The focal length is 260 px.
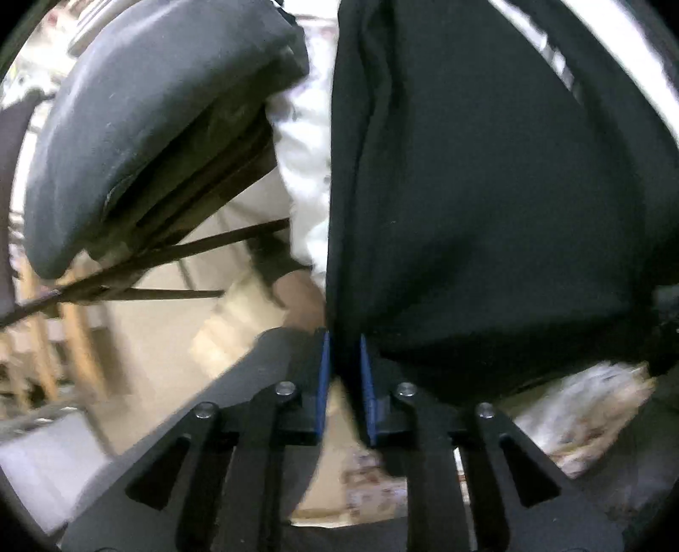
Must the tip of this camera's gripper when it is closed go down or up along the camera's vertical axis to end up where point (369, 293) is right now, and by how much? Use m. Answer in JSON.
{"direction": "up", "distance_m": 0.025}

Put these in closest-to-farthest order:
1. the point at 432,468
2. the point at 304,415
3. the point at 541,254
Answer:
the point at 432,468 → the point at 304,415 → the point at 541,254

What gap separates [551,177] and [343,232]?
0.437ft

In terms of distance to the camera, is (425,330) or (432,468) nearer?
(432,468)

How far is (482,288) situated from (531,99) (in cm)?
12.9

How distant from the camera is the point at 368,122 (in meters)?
0.126

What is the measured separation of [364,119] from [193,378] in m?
1.059

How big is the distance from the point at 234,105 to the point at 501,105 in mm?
185

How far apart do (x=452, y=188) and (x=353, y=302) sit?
0.079 meters

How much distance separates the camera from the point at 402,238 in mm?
127

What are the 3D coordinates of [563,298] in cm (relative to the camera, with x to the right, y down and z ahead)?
(14.1, 1.6, 12.0)

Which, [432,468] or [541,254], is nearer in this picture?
[432,468]

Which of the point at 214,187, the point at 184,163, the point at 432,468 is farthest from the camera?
the point at 214,187

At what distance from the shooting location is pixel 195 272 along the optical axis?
73.1 cm

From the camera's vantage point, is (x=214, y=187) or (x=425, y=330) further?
(x=214, y=187)

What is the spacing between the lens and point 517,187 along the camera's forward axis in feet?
0.390

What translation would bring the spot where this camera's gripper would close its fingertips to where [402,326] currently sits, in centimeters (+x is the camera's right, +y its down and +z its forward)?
(3.3, -0.7, 0.5)

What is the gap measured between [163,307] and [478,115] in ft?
3.550

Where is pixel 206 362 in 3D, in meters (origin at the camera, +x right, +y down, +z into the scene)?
(-0.375, 0.249, 0.631)

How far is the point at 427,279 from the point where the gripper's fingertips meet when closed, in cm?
5.6

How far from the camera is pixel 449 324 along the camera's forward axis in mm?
133

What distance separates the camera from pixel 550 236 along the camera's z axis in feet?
0.388

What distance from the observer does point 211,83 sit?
12.2 cm

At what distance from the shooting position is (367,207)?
0.413ft

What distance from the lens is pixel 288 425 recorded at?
6.8cm

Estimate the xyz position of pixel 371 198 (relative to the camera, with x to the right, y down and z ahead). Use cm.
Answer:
(1.5, -3.8, 12.6)

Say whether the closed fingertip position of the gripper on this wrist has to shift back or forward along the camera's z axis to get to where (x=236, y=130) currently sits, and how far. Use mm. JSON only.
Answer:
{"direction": "forward", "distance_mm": 55}
